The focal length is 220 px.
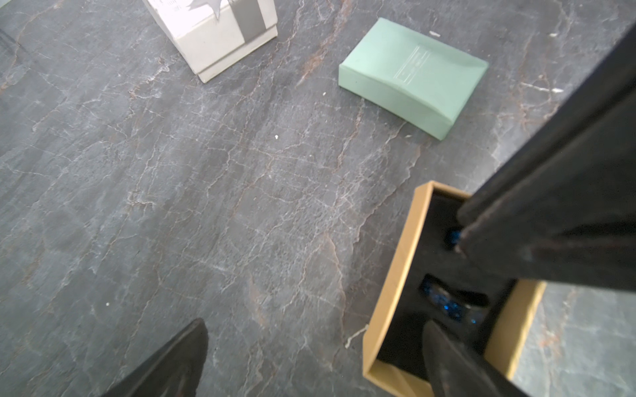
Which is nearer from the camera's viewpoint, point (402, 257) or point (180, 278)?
point (402, 257)

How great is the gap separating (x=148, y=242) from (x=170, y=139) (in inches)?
2.75

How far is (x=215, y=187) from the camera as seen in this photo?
147 millimetres

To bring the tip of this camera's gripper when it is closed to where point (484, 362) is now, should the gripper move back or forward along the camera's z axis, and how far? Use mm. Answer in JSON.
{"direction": "back", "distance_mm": 26}

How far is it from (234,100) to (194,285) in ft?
0.406

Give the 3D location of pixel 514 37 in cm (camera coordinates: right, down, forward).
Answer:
(14.8, -11.4, 16.6)

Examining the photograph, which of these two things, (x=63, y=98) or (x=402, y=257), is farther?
(x=63, y=98)

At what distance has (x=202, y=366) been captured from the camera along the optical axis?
0.091 metres

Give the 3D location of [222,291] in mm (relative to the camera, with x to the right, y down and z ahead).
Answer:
(-53, 48, 126)

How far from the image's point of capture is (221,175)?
149 mm

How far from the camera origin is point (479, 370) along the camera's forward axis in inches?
2.61

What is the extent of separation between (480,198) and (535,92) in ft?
0.462

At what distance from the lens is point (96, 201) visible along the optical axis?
151 mm

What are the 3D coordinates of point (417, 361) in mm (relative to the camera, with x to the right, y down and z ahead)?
(44, 66, 97)

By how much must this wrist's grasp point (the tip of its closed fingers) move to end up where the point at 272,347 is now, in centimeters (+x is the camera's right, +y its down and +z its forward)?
(-2.3, 2.1, 2.0)

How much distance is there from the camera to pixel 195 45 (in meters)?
0.152

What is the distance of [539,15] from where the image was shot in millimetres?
170

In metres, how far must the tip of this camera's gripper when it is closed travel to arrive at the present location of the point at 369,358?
0.024

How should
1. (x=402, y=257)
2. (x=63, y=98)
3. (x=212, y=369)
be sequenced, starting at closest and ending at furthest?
(x=402, y=257) → (x=212, y=369) → (x=63, y=98)

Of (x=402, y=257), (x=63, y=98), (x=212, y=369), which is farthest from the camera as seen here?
(x=63, y=98)

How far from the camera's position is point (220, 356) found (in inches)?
4.56

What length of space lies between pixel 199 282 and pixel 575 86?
267 millimetres

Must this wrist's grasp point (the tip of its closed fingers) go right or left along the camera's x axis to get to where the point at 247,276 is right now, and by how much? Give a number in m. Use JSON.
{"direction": "left", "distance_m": 0.039}

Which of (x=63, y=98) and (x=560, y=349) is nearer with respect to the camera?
(x=560, y=349)

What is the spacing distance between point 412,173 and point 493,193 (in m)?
0.075

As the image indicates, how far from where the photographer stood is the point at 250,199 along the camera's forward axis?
0.142 metres

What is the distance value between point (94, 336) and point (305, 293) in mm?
120
